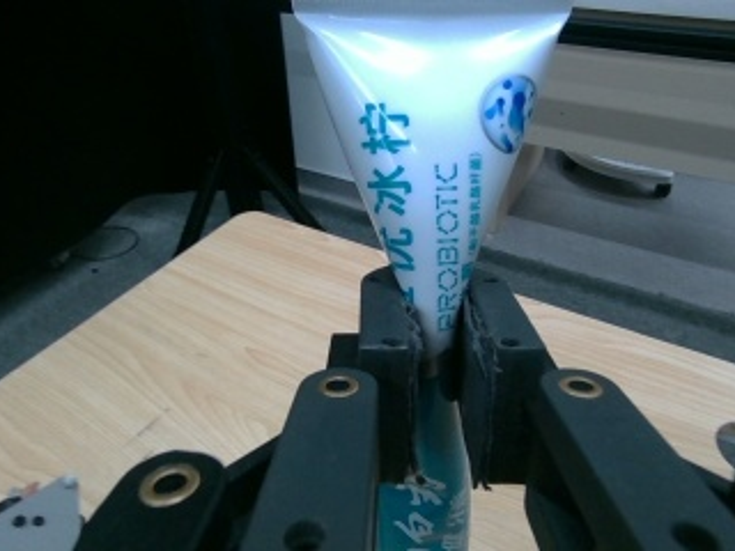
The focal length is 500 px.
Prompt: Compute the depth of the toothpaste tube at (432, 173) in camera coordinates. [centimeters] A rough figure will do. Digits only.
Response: 8

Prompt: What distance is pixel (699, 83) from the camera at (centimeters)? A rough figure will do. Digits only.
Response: 105

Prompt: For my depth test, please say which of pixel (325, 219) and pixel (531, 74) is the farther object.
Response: pixel (325, 219)

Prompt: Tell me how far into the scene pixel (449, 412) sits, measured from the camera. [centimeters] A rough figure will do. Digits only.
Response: 10

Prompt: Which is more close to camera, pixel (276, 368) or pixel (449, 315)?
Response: pixel (449, 315)

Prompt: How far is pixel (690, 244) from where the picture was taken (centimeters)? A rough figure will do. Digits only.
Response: 144

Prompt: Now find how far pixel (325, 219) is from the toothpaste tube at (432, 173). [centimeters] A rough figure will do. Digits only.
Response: 164

